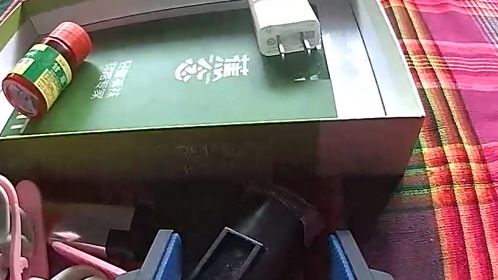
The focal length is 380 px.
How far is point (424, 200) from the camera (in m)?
0.136
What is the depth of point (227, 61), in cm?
19.9
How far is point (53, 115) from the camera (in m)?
0.191
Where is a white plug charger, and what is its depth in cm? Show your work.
Position in the image: (285, 21)
Edge pixels: (254, 25), (315, 13)
Size in the image = sqrt((315 - 254)**2 + (25 - 13)**2) = 62 px
True size ~ 3.2 cm
Depth = focal length * true size / size in the image = 380 * 3.2 / 62 = 19.6 cm
